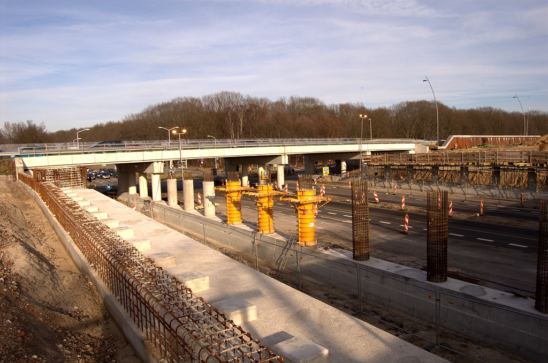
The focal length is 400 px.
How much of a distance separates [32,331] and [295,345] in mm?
4396

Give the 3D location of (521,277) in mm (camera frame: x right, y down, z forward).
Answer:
(9019, 3481, 14500)

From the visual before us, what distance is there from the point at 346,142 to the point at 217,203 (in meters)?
25.9

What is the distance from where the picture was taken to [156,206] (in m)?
30.3

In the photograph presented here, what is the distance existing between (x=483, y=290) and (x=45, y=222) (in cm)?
1852

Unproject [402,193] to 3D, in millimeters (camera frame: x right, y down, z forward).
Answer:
(13241, 1184, 40938)

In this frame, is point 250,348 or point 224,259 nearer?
point 250,348

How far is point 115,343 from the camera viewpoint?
7.83 metres

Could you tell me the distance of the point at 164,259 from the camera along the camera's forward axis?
1115cm

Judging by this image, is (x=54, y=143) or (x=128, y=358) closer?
(x=128, y=358)

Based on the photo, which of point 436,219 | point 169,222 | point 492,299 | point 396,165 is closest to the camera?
point 492,299

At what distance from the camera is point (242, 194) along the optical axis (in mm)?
21734

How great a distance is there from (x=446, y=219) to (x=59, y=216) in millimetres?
14574

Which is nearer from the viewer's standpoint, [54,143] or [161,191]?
[54,143]

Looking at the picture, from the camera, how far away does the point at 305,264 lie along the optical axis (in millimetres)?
15086

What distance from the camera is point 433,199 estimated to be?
1205 cm

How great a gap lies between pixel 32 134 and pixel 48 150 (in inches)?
1795

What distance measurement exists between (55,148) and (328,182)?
3351 cm

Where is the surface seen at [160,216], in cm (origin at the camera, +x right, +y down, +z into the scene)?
(-827, 255, 2892)

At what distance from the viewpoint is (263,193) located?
19.3m

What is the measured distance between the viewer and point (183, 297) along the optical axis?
745 cm

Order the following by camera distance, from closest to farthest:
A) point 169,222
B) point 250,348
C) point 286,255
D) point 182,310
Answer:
point 250,348, point 182,310, point 286,255, point 169,222

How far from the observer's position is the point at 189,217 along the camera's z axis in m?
23.9
